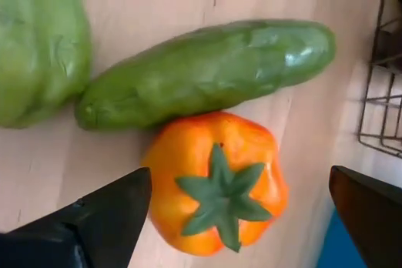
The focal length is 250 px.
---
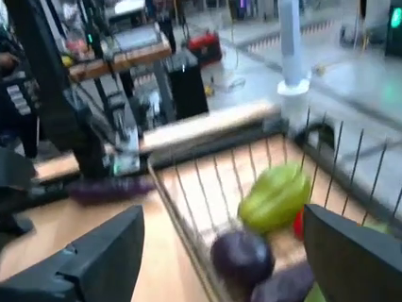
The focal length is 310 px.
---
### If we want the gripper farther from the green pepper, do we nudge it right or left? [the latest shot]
left

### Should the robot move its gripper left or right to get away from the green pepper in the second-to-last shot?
right

